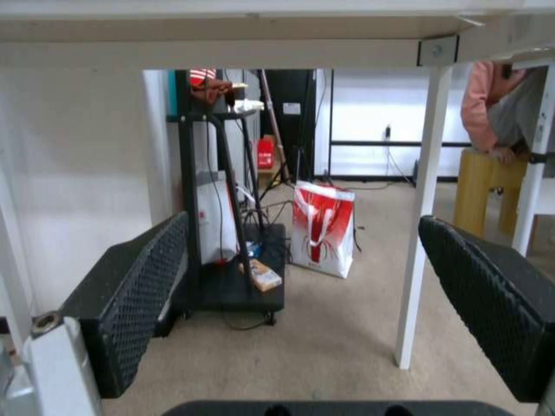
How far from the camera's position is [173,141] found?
1030mm

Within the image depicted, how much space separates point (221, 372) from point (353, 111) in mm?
2437

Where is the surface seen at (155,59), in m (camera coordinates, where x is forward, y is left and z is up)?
(0.668, 0.294, 0.271)

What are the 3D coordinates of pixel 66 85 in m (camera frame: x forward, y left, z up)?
(0.801, 0.612, 0.268)

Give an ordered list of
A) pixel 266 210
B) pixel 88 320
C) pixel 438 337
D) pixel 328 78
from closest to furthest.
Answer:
pixel 88 320
pixel 438 337
pixel 266 210
pixel 328 78

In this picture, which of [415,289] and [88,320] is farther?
[415,289]

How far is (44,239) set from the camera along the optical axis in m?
0.912

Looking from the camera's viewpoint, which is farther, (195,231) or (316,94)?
(316,94)

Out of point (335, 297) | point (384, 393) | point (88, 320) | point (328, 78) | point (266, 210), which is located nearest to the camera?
point (88, 320)

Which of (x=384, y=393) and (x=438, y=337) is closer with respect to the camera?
(x=384, y=393)

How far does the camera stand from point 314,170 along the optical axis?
2.902 meters

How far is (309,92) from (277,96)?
0.311 meters

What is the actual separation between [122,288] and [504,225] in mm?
2175

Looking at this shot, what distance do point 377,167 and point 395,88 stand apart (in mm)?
602

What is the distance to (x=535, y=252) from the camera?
151.5 cm

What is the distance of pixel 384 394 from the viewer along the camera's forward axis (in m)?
0.776

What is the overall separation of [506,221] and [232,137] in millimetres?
1705

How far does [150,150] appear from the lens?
34.12 inches

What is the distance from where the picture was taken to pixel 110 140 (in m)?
0.833

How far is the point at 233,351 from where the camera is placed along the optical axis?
0.922 metres

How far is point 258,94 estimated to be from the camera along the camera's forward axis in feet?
8.671

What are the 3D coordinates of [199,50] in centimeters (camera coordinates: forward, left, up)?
(65.9, 18.8, 28.2)

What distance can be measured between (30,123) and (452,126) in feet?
10.432
